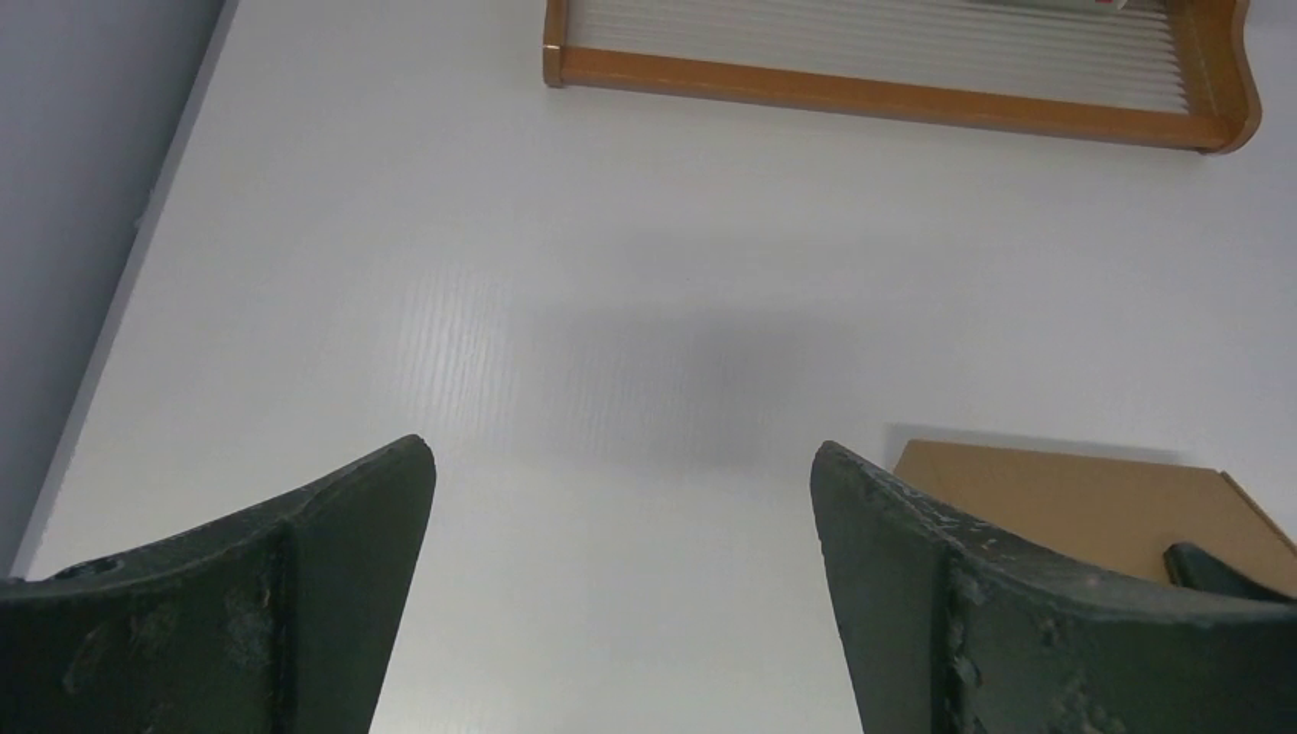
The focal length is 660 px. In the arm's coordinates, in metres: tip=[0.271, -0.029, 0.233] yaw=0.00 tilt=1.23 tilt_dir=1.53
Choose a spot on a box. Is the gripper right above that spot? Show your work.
Box: pixel (1105, 511)
Where the gripper would land: (587, 539)
Offset right in the image ≈ 0.282 m
Offset up in the image ≈ 0.016 m
Image right, in the arm's axes = (cos(yaw), sin(yaw)) = (cos(0.00), sin(0.00)) = (1.000, 0.000)
Image up, in the arm's axes = (-sin(yaw), cos(yaw)) = (0.000, 1.000)
Move = offset right × image right + offset up × image up = 0.282 × (1.000, 0.000) + 0.016 × (0.000, 1.000) = (0.282, 0.016) m
Target = tip + move = (0.271, -0.029) + (0.282, 0.016) = (0.553, -0.013) m
Length of the move = √(0.282² + 0.016²) = 0.282 m
Lined up (within 0.02 m)? 0.282 ≥ 0.02, so no
